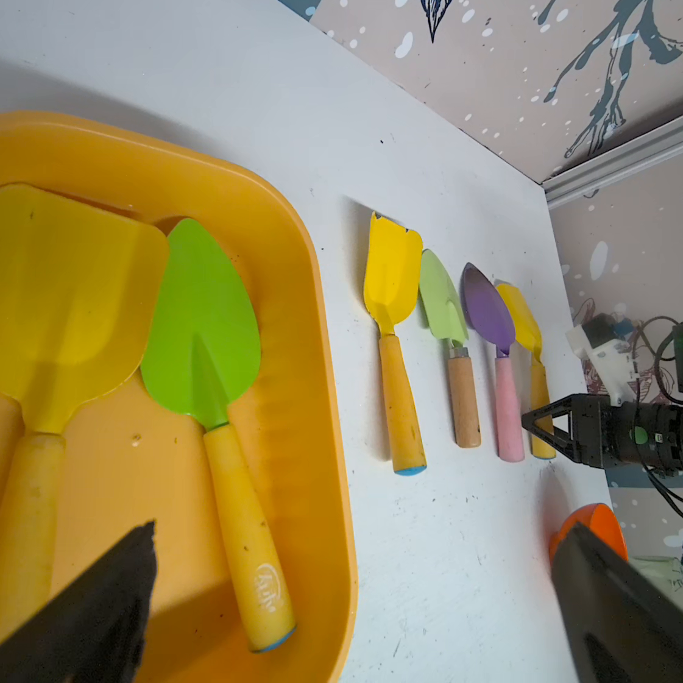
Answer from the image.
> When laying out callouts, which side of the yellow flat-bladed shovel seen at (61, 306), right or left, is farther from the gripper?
Left.
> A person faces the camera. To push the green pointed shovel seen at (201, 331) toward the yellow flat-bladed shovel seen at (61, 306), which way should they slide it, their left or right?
Right.
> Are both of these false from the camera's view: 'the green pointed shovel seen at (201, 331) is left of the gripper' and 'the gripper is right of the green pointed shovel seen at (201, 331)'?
No.
